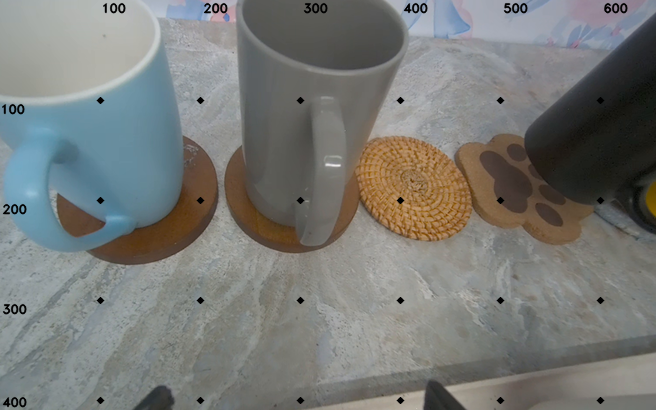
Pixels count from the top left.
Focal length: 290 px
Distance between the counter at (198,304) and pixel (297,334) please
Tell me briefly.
Looks like 6.7 centimeters.
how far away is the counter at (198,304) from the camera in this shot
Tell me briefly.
Approximately 17.8 centimeters.
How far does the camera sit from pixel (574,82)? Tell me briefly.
About 44.3 centimeters from the camera.
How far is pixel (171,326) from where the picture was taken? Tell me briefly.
Maybe 16.6 centimeters.
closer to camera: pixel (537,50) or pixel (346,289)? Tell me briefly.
Pixel (346,289), by the look of it.
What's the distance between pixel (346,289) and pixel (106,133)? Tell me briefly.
I'd say 16.4 centimeters.
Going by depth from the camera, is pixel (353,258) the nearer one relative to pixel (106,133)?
No
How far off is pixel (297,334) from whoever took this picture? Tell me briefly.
That's 18.2 centimeters.
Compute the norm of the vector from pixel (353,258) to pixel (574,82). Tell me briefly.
~41.7 centimeters
